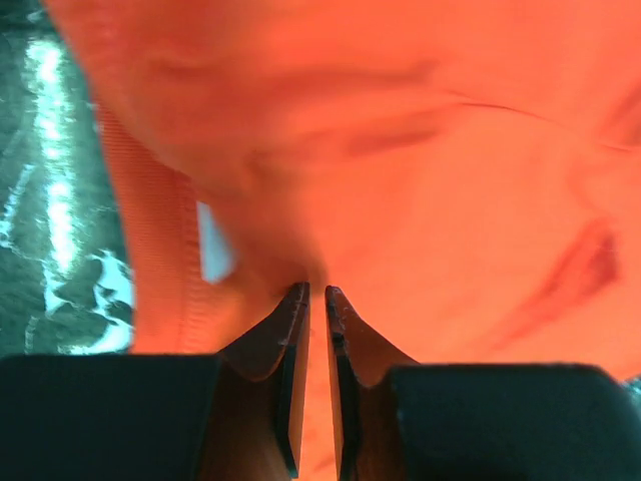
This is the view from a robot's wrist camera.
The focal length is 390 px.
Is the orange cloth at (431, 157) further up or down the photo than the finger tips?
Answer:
up
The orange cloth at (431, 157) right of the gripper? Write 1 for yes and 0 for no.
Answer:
1
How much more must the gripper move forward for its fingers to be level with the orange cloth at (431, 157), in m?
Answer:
~0.037 metres
